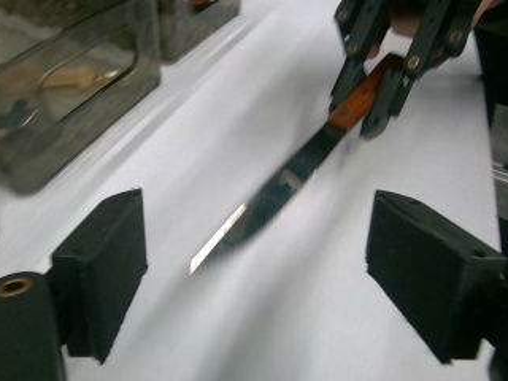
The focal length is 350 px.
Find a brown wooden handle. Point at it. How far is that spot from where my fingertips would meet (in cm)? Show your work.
Where the fingertips would meet: pixel (258, 210), depth ≈ 11.2 cm
Brown wooden handle: pixel (354, 107), depth ≈ 19.6 cm
Ahead = object depth − fingertip depth = 19.6 − 11.2 = 8.4 cm
Right of the fingertips ≈ 6.3 cm
Down from the fingertips ≈ -5.4 cm
Straight-line distance = √(ahead² + right² + down²) = √(8.4² + 6.3² + (-5.4)²) = 11.8 cm
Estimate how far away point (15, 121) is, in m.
0.173
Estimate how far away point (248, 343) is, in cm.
15.6
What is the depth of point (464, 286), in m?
0.065
